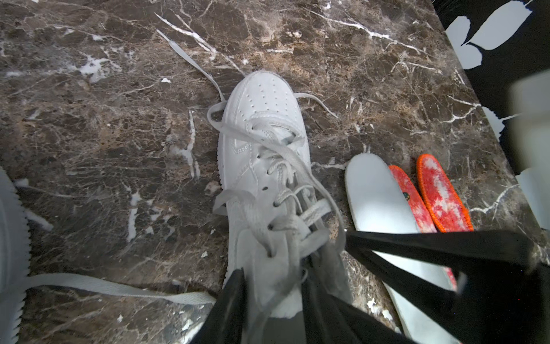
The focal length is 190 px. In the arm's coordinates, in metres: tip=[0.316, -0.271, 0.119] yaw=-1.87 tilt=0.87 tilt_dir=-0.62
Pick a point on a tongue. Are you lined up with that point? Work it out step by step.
Tongue: pixel (280, 268)
Where the gripper would land if lowered vertically: (270, 276)
Offset right in the picture ≈ -0.002 m
Offset up in the picture ≈ 0.006 m
Picture right, in the arm's axes = (cos(yaw), sin(yaw)) = (cos(-1.87), sin(-1.87)) = (-0.295, -0.956)
Picture up, in the arm's axes = (-sin(yaw), cos(yaw)) = (0.956, -0.295)
Move = offset right * picture right + offset up * picture up = -0.002 * (-0.295, -0.956) + 0.006 * (0.956, -0.295) = (0.006, 0.000) m
Goal = tip + move = (0.316, -0.271) + (0.006, 0.000) = (0.322, -0.271) m
Length of the move = sqrt(0.006^2 + 0.000^2) = 0.006 m
Lined up (within 0.02 m)? 0.006 < 0.02, so yes
